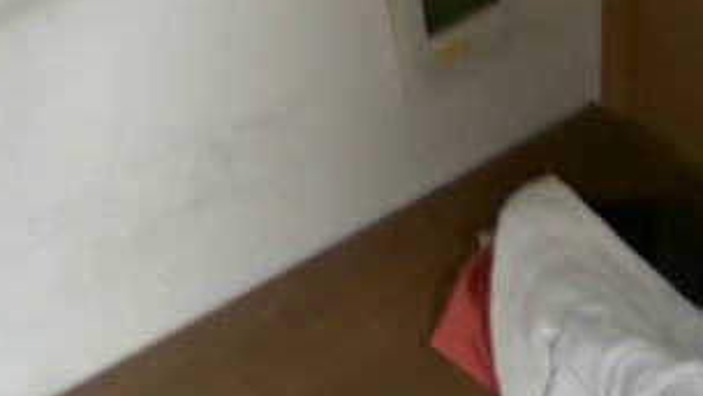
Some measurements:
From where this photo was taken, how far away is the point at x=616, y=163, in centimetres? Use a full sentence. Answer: In camera coordinates, the point at x=616, y=163 has a depth of 80.1 centimetres.
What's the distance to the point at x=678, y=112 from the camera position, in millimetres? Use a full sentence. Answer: From the viewpoint of this photo, the point at x=678, y=112 is 770 millimetres away.
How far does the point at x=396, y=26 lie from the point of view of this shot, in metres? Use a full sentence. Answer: In camera coordinates, the point at x=396, y=26 has a depth of 0.675 metres.
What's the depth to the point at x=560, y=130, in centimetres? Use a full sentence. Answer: Looking through the camera, the point at x=560, y=130 is about 85.1 centimetres away.
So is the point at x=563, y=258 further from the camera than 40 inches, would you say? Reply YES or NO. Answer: NO
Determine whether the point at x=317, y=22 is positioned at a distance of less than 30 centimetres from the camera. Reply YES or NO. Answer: NO
